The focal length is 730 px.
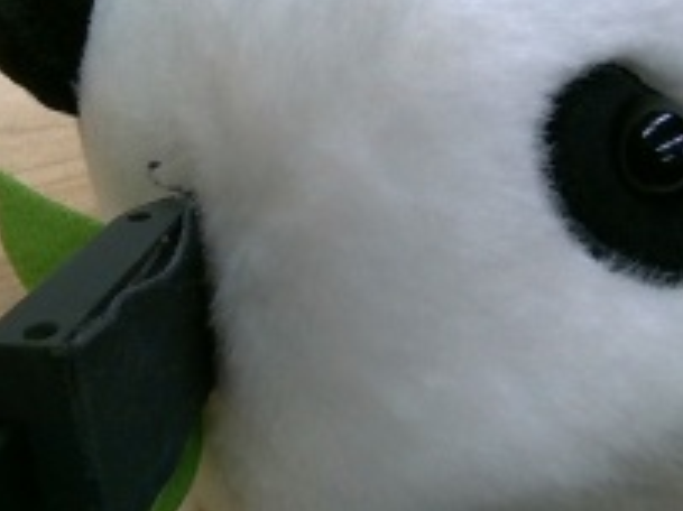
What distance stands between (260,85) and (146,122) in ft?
0.070

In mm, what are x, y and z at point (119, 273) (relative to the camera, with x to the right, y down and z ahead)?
(-22, 2, 78)

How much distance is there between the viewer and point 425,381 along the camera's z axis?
78mm

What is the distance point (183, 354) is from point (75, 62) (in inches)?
1.87

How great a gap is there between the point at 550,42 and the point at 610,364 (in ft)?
0.118

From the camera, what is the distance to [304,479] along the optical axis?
3.40 inches

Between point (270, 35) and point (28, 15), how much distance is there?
0.038 m

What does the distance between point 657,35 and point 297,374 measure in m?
0.054

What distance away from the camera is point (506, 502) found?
0.075 metres

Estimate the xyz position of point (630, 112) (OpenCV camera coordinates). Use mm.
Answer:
(30, -15, 71)

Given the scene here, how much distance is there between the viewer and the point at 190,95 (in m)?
0.091

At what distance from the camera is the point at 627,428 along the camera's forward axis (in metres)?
0.073

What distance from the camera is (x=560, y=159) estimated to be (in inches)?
2.84

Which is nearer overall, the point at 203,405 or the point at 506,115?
the point at 506,115

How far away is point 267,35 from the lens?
8.8cm

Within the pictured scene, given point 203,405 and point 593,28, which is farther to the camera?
point 203,405

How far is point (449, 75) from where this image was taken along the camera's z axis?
8.1 centimetres

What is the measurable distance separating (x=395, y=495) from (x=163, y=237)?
0.039 meters

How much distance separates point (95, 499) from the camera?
0.072 meters

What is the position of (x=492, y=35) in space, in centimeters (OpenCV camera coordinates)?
(1.7, -2.5, 8.0)
